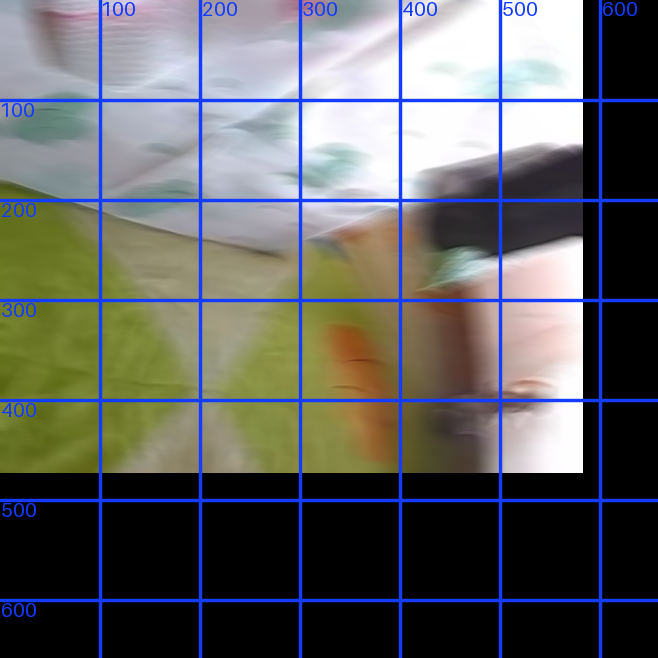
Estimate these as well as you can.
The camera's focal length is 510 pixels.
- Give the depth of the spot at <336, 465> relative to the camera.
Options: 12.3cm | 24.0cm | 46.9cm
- 46.9cm
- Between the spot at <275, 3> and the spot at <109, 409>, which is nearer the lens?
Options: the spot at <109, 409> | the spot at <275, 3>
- the spot at <275, 3>
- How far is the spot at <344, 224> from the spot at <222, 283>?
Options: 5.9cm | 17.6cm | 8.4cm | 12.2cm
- 12.2cm
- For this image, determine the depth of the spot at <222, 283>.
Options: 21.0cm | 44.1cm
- 44.1cm
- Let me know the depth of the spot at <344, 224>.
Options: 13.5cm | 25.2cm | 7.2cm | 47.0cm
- 47.0cm
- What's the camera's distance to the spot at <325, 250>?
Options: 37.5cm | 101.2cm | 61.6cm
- 61.6cm
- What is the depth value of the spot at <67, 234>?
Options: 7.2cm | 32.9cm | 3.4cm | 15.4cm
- 32.9cm
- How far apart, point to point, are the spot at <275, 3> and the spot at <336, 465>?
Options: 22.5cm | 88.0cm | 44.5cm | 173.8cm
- 44.5cm
